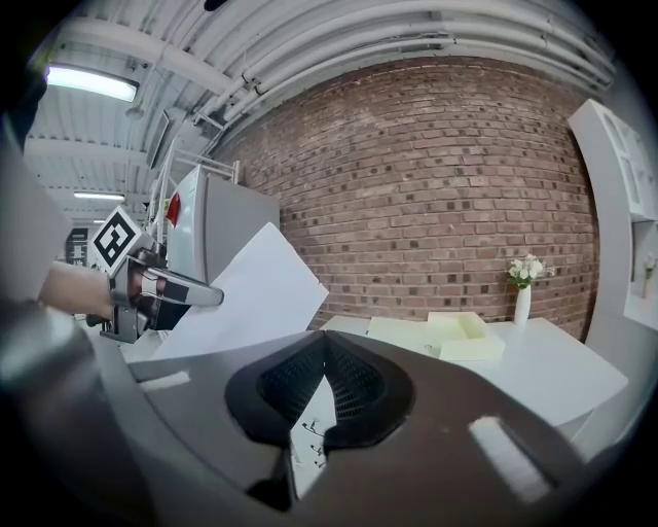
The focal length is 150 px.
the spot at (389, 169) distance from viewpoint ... 73.1 cm
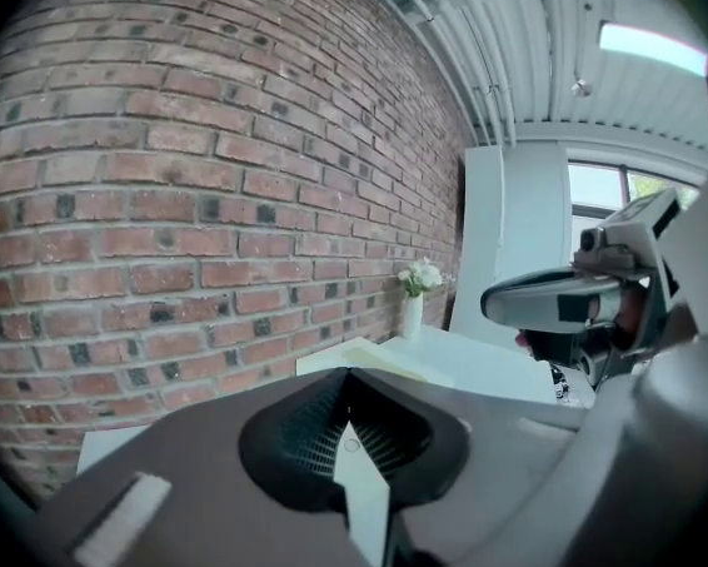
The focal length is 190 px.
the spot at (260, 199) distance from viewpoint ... 32.6 cm
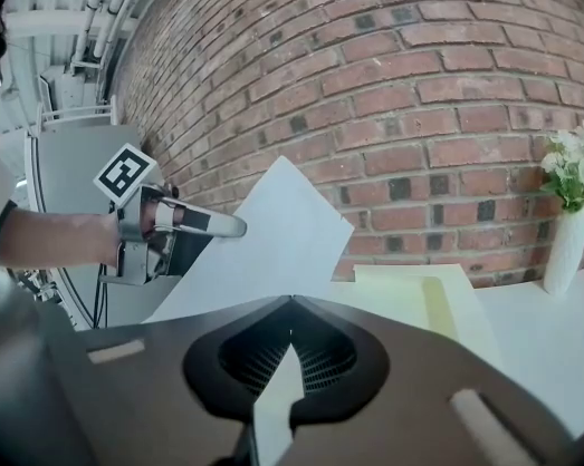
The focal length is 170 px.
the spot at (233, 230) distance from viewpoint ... 20.3 cm
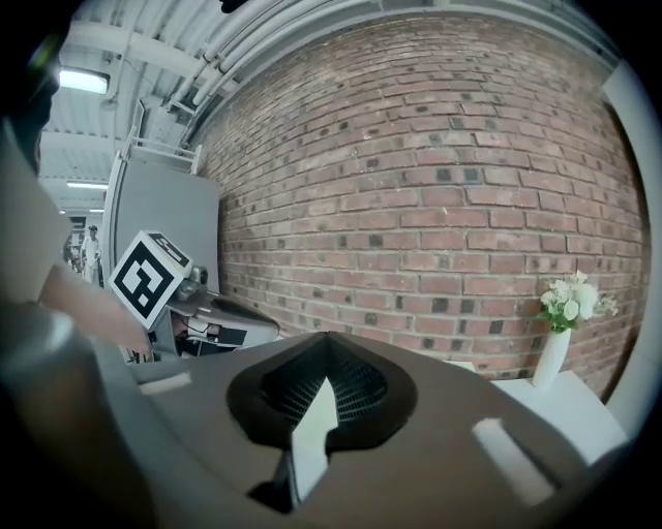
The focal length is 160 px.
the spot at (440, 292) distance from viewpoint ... 36.3 cm
